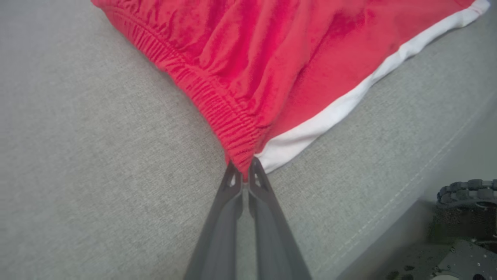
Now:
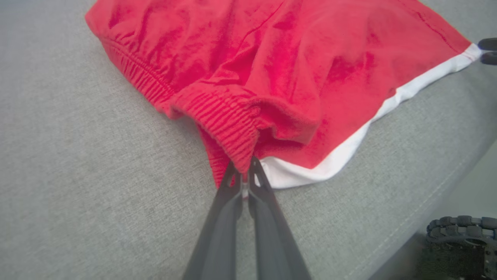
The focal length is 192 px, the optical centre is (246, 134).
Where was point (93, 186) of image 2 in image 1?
[113, 157]
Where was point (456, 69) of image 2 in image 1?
[463, 23]
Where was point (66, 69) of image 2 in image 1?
[72, 53]
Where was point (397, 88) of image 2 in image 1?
[402, 44]
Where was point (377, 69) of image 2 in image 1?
[382, 27]
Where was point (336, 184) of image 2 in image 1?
[345, 143]
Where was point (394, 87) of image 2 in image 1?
[397, 44]
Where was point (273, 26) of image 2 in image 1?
out of view
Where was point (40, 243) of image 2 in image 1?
[68, 213]
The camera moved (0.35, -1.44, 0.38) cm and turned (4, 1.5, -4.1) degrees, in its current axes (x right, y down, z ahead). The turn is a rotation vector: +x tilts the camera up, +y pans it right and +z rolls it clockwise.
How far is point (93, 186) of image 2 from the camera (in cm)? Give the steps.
In image 1: (113, 157)
Lens distortion: small
With the camera's turn undone = (113, 157) rotated by (-4, -1.5, 4.1) degrees = (102, 161)
Disparity in y = 161 - 186 = -25 px
Pixels from centre = 161 - 134 = 27 px
Depth = (focal length · move down - pixels from centre · move ahead) / disparity = (192 · (-1.44) - 27 · 0.38) / (-25) = (-276.48 - 10.26) / (-25) = -286.74 / (-25) = 11.5 cm
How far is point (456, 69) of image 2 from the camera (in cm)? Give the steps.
In image 1: (463, 23)
Lens distortion: too large to triangulate
Depth ≈ 18.0 cm
